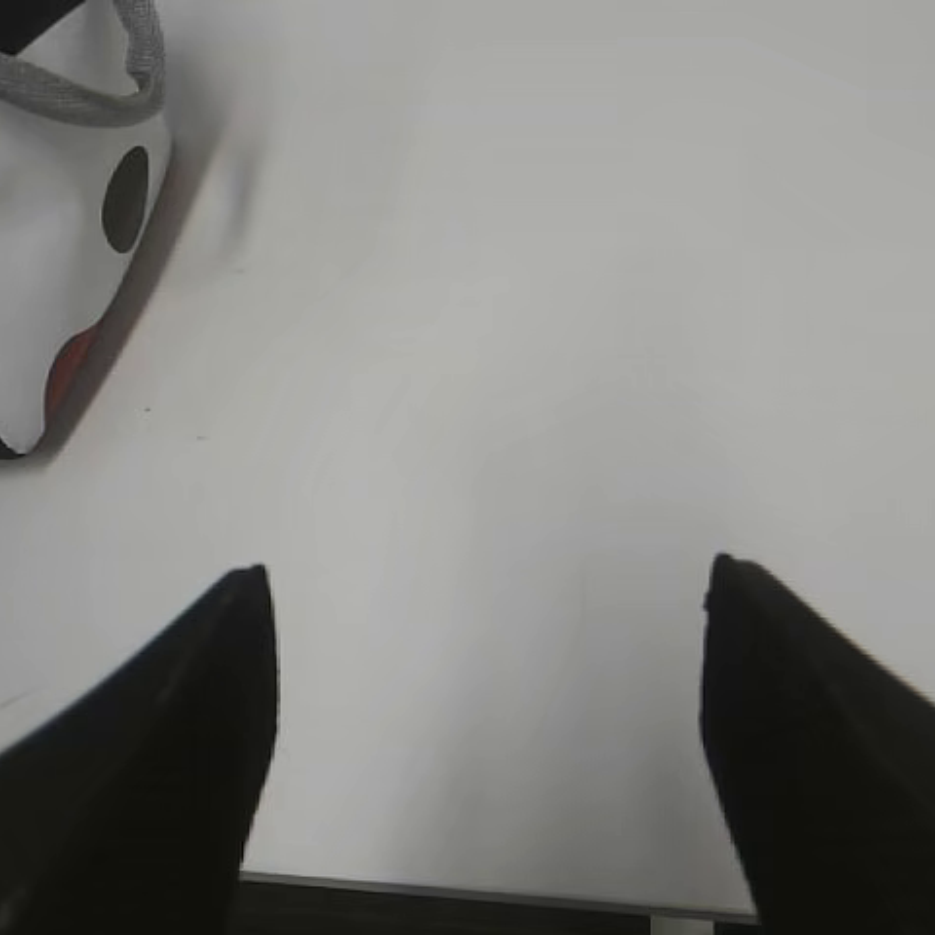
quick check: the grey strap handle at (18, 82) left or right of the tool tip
left
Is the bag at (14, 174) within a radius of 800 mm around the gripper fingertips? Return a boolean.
true
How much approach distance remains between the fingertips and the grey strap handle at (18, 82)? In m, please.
0.255
